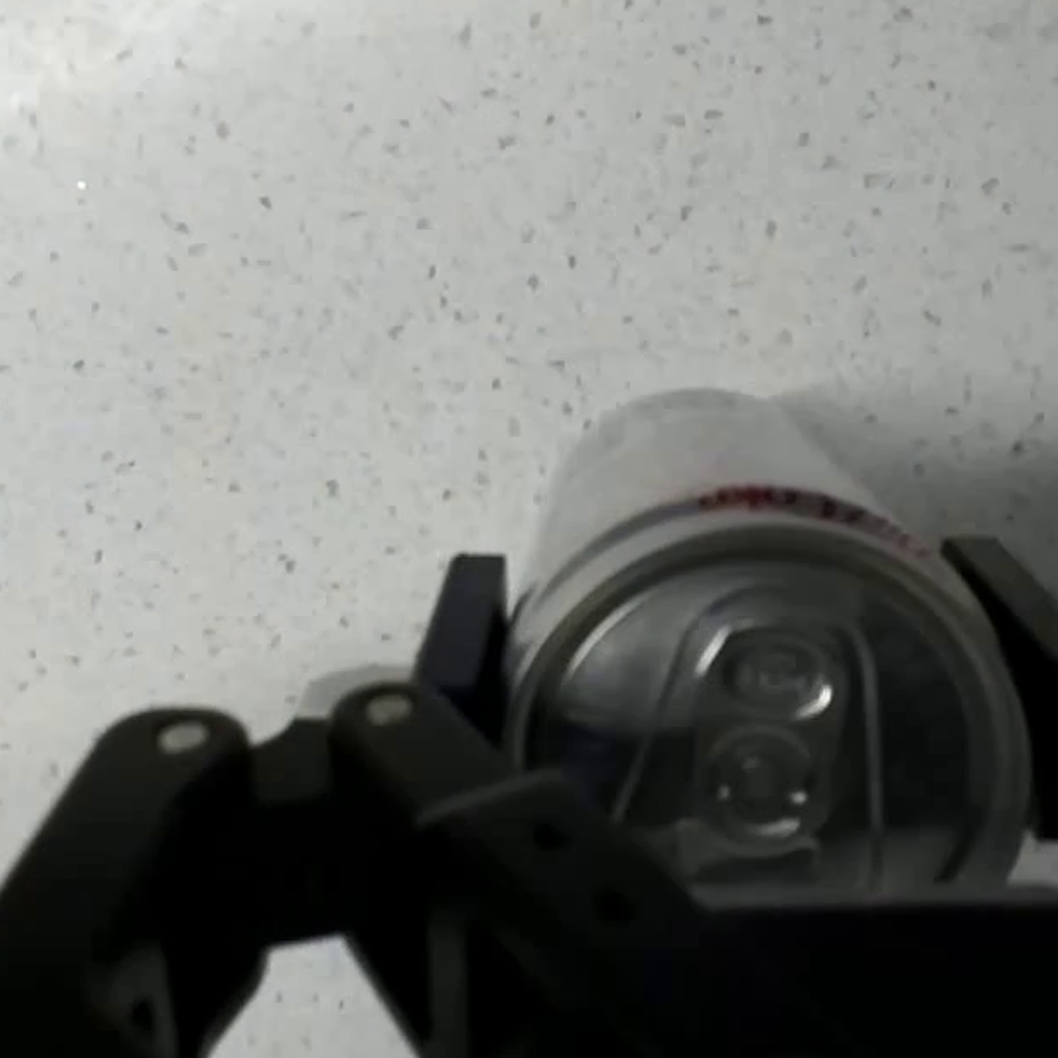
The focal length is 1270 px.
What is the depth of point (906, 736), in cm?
13.6
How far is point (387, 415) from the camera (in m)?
0.266
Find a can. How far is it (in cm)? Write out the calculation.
Position in the image: (758, 670)
Edges: (511, 626), (1000, 653)
Size in pixels = √((1000 - 511)² + (653 - 626)²) = 490 px
Physical size ≈ 5.2 cm
Depth = focal length · physical size / size in pixels = 1270 · 5.2 / 490 = 13.5 cm
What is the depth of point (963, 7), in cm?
23.1
